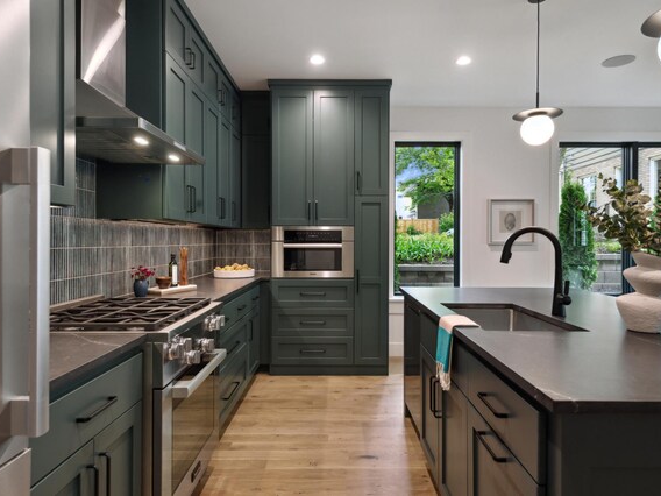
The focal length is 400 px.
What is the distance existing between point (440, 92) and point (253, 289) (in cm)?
268

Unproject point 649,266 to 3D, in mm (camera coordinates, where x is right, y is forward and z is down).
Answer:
(1067, 1320, 60)

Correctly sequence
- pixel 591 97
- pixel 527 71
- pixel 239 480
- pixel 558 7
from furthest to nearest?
1. pixel 591 97
2. pixel 527 71
3. pixel 558 7
4. pixel 239 480

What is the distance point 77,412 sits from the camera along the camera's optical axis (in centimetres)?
107

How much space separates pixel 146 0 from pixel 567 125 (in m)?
4.30

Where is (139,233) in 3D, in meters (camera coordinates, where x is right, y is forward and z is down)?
(-1.26, 2.66, -0.10)

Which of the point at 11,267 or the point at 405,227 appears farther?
the point at 405,227

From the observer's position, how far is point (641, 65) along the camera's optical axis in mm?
3392

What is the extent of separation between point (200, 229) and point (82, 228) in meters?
1.67

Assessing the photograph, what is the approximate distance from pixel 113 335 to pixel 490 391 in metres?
1.27

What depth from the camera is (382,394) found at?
128 inches

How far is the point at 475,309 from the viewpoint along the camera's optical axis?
216 cm

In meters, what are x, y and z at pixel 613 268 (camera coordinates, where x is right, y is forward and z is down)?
(3.34, 4.66, 0.24)

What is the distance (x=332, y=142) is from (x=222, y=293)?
6.14ft

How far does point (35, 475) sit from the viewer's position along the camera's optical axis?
0.91 meters

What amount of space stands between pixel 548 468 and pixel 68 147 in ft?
5.34

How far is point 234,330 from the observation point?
275 centimetres

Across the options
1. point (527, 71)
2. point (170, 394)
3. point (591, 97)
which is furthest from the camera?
point (591, 97)

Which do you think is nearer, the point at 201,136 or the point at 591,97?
the point at 201,136

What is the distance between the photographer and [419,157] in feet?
15.2

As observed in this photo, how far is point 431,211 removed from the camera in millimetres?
4651

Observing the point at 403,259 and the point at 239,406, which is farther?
the point at 403,259

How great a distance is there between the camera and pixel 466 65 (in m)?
3.42
